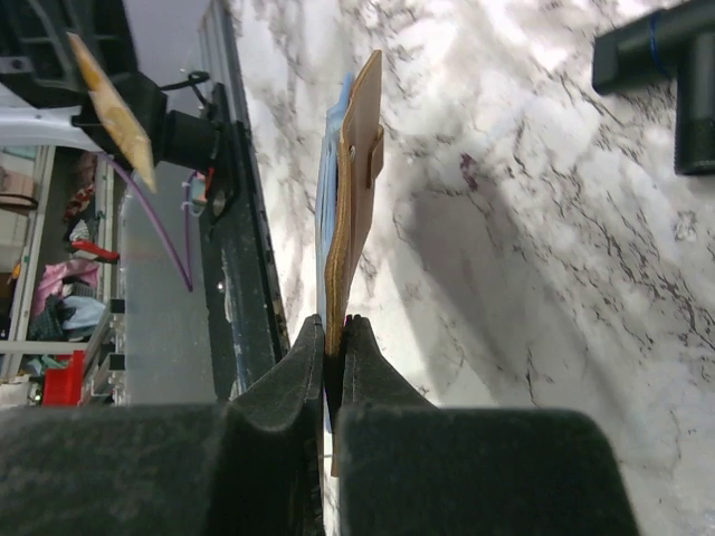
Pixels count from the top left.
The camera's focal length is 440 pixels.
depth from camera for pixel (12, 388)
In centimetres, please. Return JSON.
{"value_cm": 92.4}
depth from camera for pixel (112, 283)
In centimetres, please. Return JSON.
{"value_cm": 211.6}
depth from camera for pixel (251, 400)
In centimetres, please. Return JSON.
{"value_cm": 8.0}
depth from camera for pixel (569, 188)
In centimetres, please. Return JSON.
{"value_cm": 19.9}
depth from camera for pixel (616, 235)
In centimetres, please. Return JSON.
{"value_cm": 18.1}
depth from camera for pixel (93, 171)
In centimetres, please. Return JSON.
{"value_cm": 269.0}
